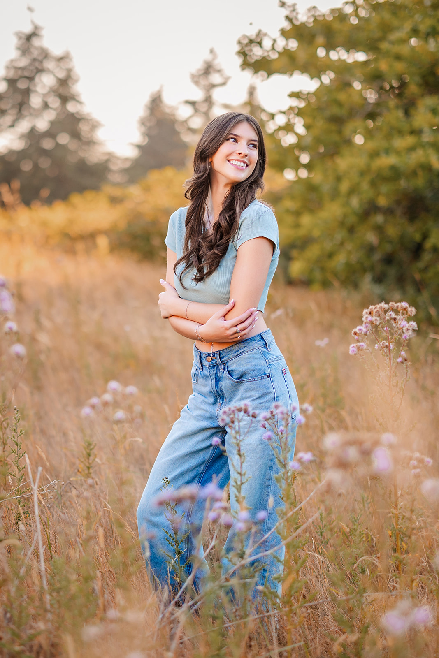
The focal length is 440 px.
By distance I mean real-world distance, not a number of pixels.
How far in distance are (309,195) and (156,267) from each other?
14.5ft

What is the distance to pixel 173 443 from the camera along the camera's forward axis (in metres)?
2.01

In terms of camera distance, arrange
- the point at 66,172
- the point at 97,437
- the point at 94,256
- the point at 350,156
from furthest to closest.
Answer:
1. the point at 66,172
2. the point at 94,256
3. the point at 350,156
4. the point at 97,437

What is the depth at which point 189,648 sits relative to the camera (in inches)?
61.1

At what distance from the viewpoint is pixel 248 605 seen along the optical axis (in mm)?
1614

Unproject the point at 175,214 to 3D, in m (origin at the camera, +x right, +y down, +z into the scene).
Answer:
(-0.23, -0.61, 2.31)

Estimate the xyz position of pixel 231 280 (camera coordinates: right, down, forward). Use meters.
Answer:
(0.05, -0.22, 1.94)

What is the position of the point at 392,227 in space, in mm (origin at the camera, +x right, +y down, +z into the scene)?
(2279, -1335, 5750)

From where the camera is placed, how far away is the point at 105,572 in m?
1.91

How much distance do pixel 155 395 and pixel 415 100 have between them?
462cm

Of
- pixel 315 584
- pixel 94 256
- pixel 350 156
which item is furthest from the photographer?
pixel 94 256

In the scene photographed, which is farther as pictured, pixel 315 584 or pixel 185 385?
pixel 185 385

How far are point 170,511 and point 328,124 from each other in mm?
5404

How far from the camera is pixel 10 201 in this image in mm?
8023

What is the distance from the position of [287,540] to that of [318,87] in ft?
18.9

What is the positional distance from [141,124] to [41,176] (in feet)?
49.9

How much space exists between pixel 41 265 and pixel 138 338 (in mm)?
3969

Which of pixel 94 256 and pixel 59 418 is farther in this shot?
pixel 94 256

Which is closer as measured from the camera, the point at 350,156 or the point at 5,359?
the point at 5,359

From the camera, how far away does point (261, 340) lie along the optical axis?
1.93 meters

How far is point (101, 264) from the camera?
943 cm

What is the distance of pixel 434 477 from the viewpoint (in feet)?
8.82

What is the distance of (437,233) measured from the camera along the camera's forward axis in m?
5.18
